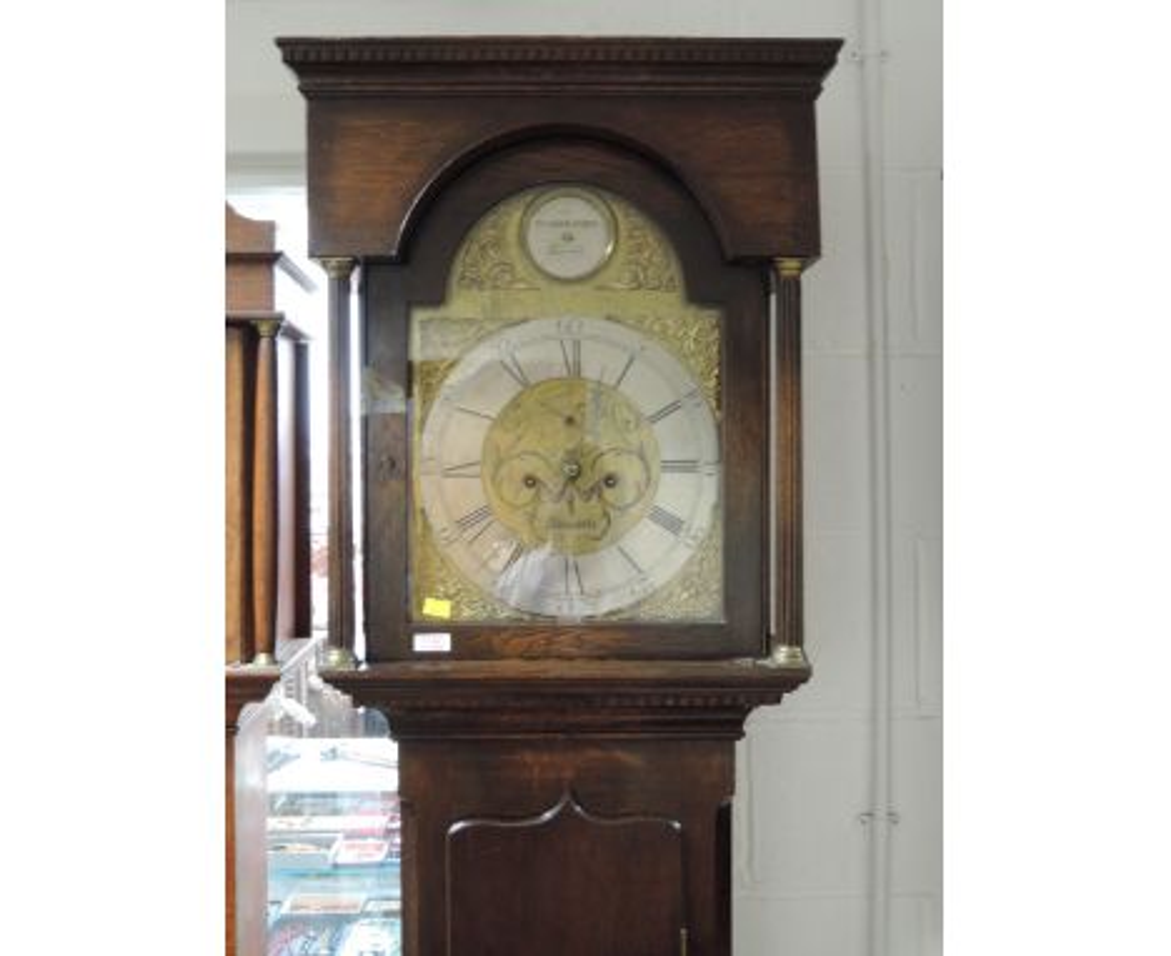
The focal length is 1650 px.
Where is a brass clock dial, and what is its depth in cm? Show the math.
Location: (569, 466)
Edge pixels: (536, 319), (601, 614)
Size in the image = √((601 - 536)² + (614 - 319)²) = 302 px
Real size ≈ 30.0 cm
Distance = focal length × real size / size in the image = 1650 × 30.0 / 302 = 163.9 cm
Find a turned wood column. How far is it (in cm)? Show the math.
Location: (341, 469)
Edge pixels: (336, 259), (341, 664)
Size in the image = √((341 - 336)² + (664 - 259)²) = 405 px
Real size ≈ 39.7 cm
Distance = focal length × real size / size in the image = 1650 × 39.7 / 405 = 161.7 cm
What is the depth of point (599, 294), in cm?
163.2
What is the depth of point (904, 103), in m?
1.98
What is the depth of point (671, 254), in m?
1.63
